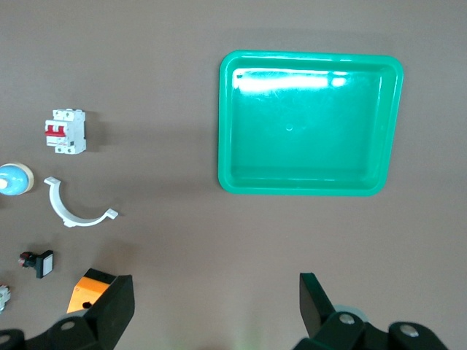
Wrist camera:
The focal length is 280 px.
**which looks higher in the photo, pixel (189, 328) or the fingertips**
The fingertips.

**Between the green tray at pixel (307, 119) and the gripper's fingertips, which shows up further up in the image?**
The green tray at pixel (307, 119).

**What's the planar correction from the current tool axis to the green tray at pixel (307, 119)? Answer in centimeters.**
15 centimeters to the right and 12 centimeters up.

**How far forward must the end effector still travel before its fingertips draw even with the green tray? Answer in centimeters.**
Approximately 40 centimeters.

